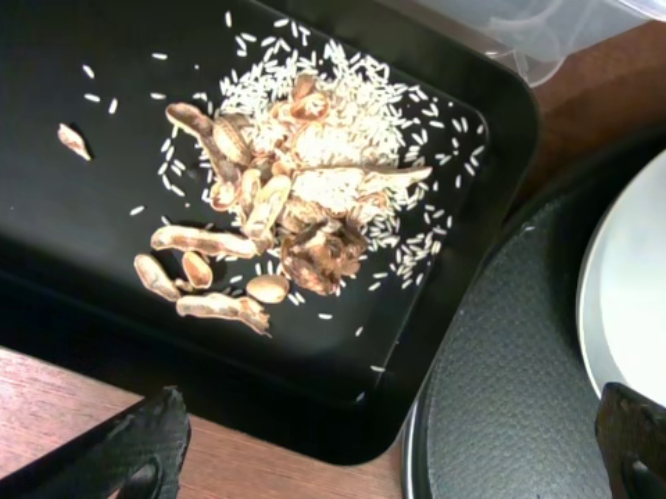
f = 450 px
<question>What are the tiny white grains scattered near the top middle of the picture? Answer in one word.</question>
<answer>Rice</answer>
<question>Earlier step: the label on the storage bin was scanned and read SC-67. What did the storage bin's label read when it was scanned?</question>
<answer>SC-67</answer>
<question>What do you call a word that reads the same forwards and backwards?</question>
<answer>A palindrome</answer>
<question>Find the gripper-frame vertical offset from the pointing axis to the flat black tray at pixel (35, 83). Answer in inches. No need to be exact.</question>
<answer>up by 2</answer>
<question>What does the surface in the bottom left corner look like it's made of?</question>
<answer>It looks like it's made of wood.</answer>
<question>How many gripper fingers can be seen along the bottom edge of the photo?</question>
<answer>There are two gripper fingers in view.</answer>
